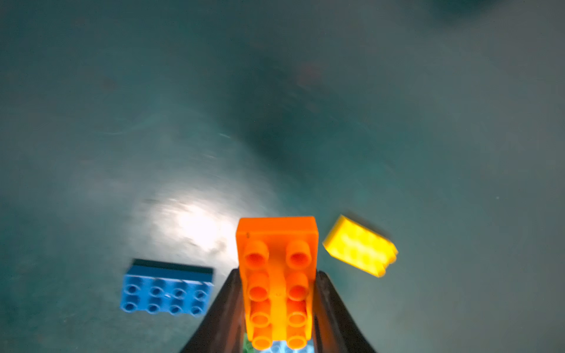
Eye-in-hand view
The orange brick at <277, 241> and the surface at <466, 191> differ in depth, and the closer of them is the orange brick at <277, 241>.
